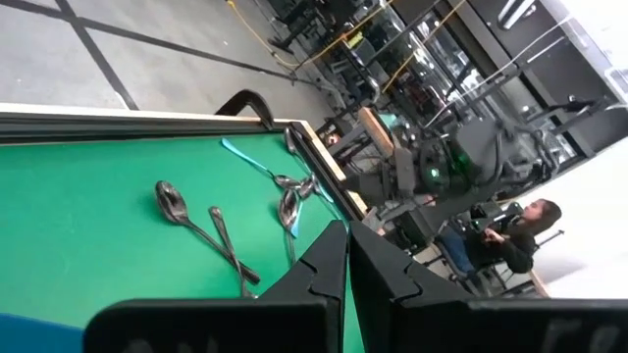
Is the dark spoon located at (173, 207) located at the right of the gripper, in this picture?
No
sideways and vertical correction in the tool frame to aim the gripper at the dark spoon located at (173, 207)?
Left 0.170 m, then down 0.092 m
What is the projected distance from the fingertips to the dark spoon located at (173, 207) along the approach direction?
0.220 m
